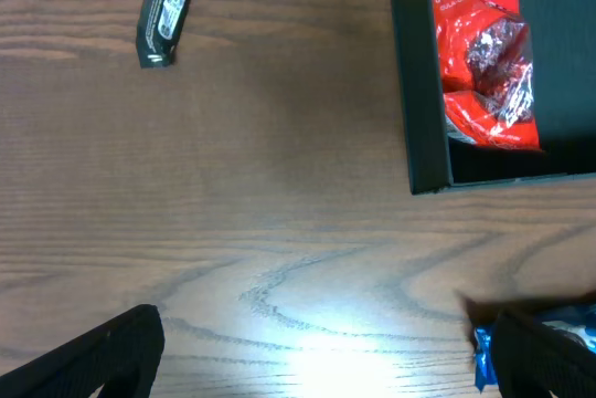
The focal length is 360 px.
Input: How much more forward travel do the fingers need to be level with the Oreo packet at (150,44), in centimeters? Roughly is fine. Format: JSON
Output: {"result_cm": 24}
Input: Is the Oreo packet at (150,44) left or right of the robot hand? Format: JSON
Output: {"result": "left"}
